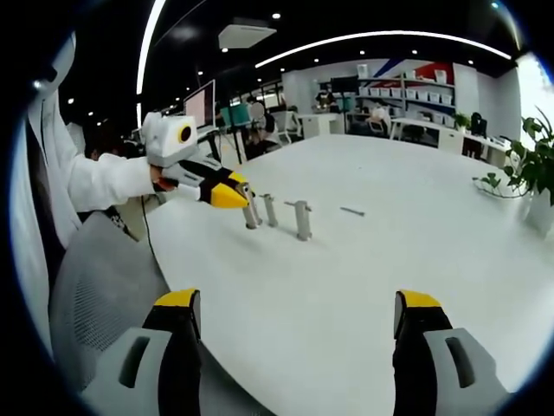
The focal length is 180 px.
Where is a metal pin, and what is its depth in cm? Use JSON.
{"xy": [253, 218], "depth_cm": 25.1}
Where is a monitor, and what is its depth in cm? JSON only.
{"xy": [199, 106], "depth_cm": 74.5}
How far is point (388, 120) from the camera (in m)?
3.513
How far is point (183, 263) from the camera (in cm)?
28.5
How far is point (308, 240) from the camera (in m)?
0.301
